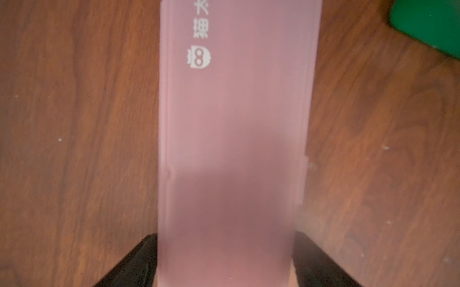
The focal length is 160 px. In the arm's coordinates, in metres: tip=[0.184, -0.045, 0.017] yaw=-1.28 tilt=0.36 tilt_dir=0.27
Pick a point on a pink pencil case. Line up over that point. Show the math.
Pink pencil case: pixel (238, 48)
Going straight down, the gripper lands at: (226, 229)
Offset right in the picture ~ 0.007 m
Offset up in the picture ~ 0.100 m
Picture right, in the arm's axes = (cos(yaw), sin(yaw)) = (cos(-1.28), sin(-1.28)) = (0.287, -0.958)
Picture up, in the arm's axes = (-sin(yaw), cos(yaw)) = (0.958, 0.287)
Move = offset right * picture right + offset up * picture up = 0.007 * (0.287, -0.958) + 0.100 * (0.958, 0.287) = (0.098, 0.022) m
Goal = tip + move = (0.184, -0.045) + (0.098, 0.022) = (0.282, -0.023) m
Length of the move = sqrt(0.098**2 + 0.022**2) = 0.100 m
Already lined up (within 0.02 m)? 0.100 >= 0.02, so no
